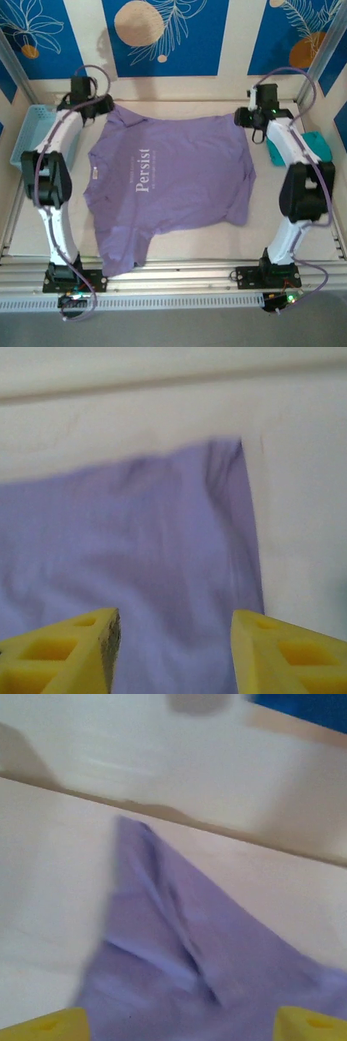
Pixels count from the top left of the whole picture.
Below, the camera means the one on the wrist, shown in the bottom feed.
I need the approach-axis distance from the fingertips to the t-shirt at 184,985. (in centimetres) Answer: The t-shirt at 184,985 is 13.5 cm ahead.
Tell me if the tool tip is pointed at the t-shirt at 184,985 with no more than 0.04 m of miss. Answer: no
